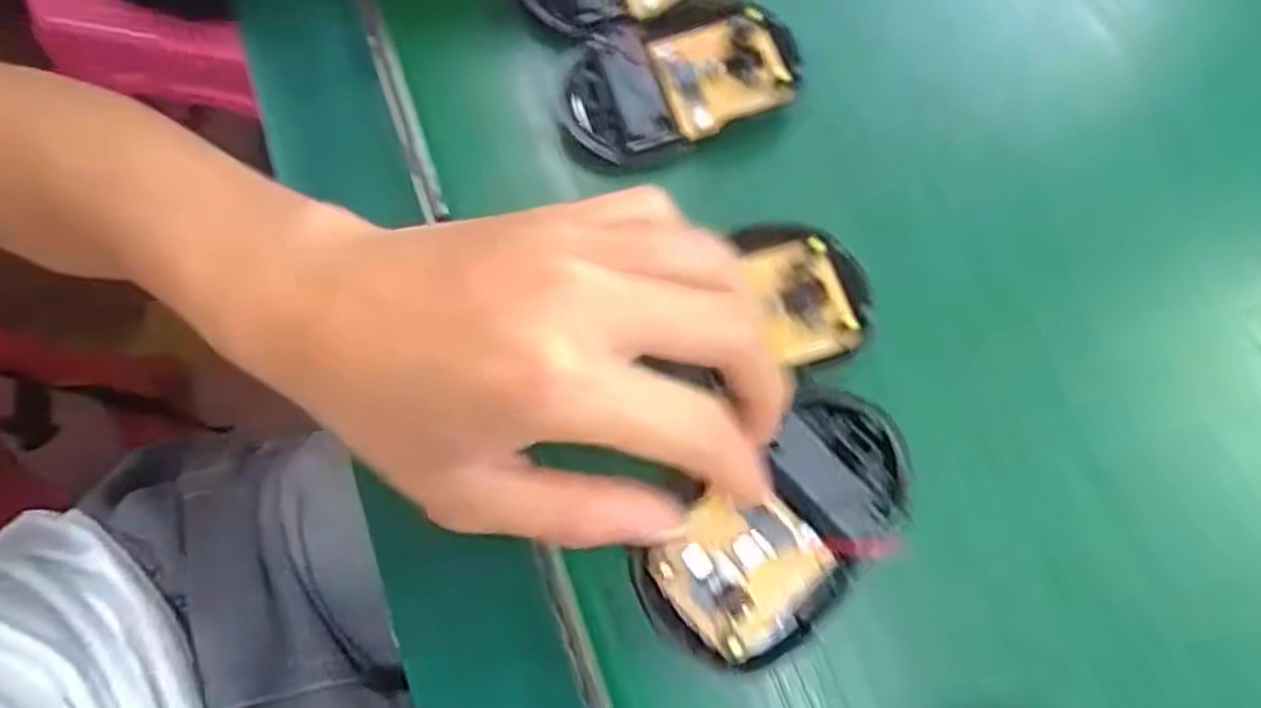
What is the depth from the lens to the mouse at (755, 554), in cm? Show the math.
Opposite edges: (663, 632), (890, 419)
Real size across the line of sight ~ 9.9 cm
Size in pixels = sqrt((890 - 663)**2 + (632 - 419)**2) = 311 px
Focal length ~ 750 px
Distance = focal length * real size / size in pixels = 750 * 9.9 / 311 = 23.9 cm
